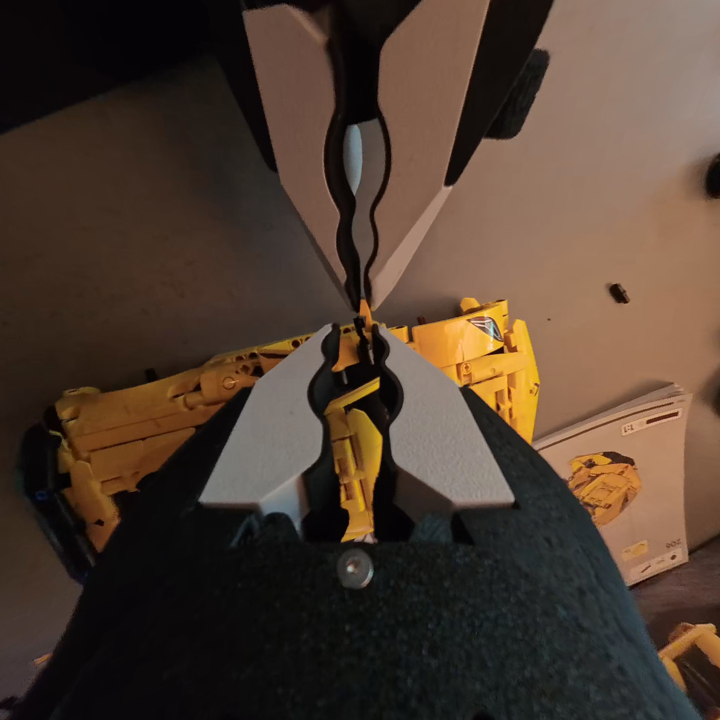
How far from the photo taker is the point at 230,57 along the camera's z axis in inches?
3.52

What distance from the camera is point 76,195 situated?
0.507 feet

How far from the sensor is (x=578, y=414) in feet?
0.775

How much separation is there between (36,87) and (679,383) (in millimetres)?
439

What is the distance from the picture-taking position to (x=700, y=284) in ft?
0.728

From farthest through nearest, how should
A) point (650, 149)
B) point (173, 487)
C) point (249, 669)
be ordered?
point (650, 149)
point (173, 487)
point (249, 669)

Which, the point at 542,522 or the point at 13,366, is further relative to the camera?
the point at 13,366

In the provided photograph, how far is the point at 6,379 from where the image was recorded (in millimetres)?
171

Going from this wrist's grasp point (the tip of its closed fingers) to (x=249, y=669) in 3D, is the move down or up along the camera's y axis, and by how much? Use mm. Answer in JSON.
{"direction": "down", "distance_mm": 56}

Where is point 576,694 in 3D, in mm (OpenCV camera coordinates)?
(27, 42, 38)

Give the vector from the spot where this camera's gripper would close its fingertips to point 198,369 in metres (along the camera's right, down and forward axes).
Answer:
(-0.082, 0.020, 0.003)

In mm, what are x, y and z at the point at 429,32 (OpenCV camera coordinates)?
(18, -82, 76)

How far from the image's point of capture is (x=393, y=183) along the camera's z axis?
10.0 centimetres

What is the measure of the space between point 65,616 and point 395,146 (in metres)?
0.353

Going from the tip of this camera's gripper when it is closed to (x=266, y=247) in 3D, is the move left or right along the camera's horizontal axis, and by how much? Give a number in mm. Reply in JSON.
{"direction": "left", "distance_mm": 53}

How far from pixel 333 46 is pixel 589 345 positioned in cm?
23.7

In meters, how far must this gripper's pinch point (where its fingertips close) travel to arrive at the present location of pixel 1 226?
0.188

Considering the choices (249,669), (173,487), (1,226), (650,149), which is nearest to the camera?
(249,669)

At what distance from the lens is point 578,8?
16.6 centimetres

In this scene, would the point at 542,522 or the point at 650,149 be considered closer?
the point at 542,522

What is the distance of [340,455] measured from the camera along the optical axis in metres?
0.139

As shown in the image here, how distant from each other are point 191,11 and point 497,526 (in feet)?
0.743

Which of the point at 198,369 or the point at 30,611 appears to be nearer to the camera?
the point at 198,369

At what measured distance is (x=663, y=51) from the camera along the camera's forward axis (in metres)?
0.178

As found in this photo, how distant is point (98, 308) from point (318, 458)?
175 millimetres

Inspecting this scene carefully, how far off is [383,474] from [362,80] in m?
0.126

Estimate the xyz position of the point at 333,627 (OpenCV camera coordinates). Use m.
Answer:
(-0.004, 0.038, 0.043)
